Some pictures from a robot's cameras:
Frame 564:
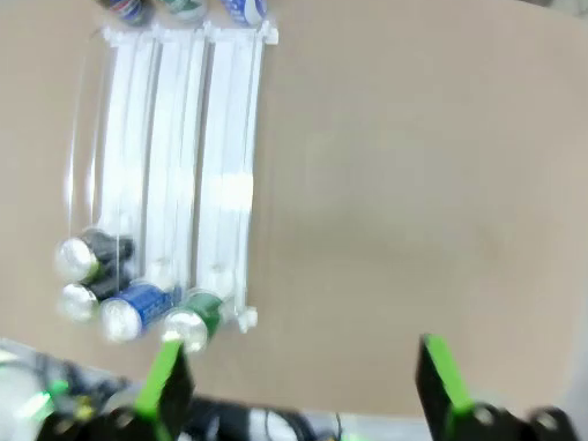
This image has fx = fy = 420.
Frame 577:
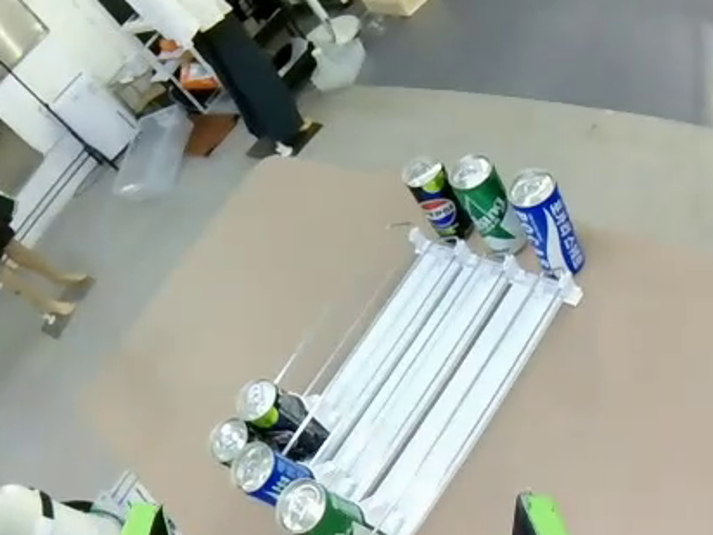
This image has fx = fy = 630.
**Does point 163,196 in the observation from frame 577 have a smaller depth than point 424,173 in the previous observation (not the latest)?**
No

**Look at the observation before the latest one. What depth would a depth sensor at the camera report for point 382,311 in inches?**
21

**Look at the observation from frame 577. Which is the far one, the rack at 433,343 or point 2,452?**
point 2,452

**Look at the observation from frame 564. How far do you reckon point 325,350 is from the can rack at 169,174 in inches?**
12

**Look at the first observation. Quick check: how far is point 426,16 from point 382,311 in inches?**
15

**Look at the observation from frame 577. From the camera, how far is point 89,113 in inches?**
143

